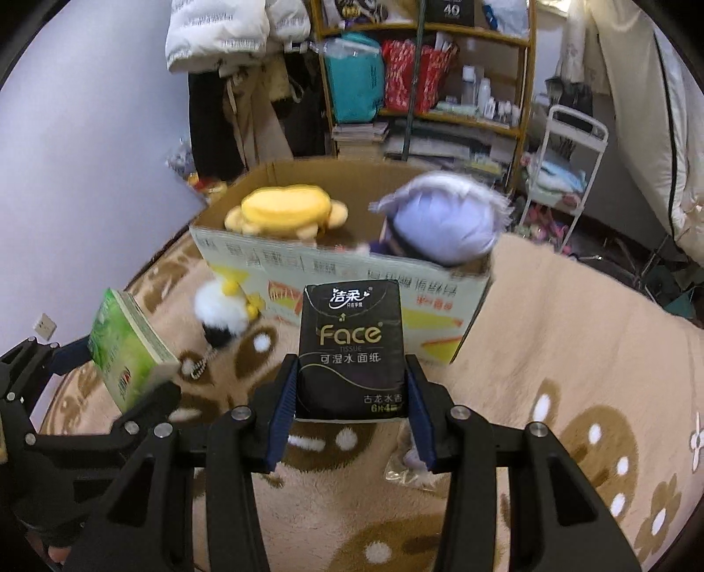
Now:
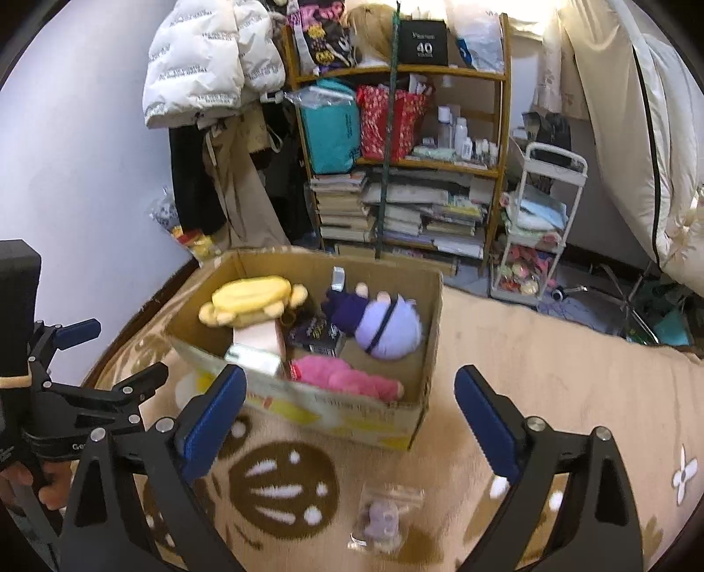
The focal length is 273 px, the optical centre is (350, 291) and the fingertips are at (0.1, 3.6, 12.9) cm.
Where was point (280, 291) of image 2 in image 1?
[319, 204]
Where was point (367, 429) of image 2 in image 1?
[415, 326]
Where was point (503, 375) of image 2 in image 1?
[535, 299]
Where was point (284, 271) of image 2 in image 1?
[322, 183]
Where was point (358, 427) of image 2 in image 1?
[407, 323]
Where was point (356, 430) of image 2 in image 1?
[404, 327]
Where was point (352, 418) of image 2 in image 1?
[403, 306]
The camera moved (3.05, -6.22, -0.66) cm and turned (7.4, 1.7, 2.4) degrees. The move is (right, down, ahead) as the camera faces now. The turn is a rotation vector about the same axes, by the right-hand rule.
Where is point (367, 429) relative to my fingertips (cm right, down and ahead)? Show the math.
Same point in image 1: (415, 326)
Lens distortion: too large to triangulate
Depth ≈ 19.3 cm
Right of the camera ≈ 1.3 cm
Down from the camera ≈ 10.8 cm
Offset = (right, down, depth) - fingertips = (1.3, 10.8, 19.3) - (0.1, 3.6, 12.9) = (1.2, 7.2, 6.4) cm
Between the fingers? no
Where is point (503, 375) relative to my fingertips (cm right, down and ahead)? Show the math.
Same point in image 1: (535, 299)
Lens distortion: too large to triangulate
Depth ≈ 26.9 cm
Right of the camera ≈ 17.7 cm
Down from the camera ≈ 9.6 cm
Offset = (right, down, depth) - fingertips = (17.7, 9.6, 26.9) - (0.1, 3.6, 12.9) = (17.6, 6.0, 14.0) cm
Between the fingers? no
